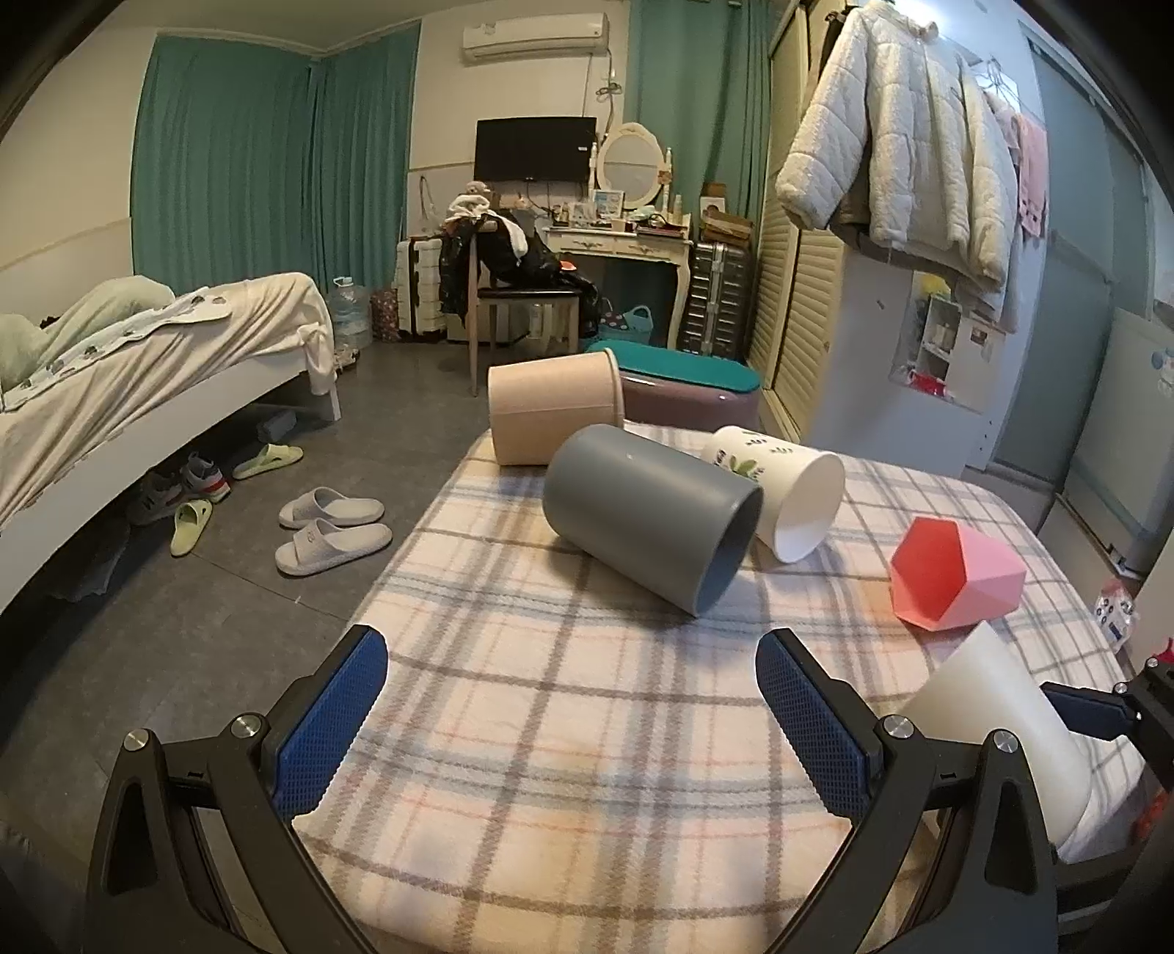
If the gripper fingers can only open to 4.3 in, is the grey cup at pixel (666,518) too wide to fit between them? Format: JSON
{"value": false}
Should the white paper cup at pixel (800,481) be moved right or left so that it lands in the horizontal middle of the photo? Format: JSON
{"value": "left"}
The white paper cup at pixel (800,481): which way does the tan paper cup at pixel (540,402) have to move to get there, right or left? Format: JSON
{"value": "right"}
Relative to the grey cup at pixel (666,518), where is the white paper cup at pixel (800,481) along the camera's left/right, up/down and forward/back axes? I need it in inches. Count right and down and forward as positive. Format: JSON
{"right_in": 3.3, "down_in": -0.7, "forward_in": 1.2}
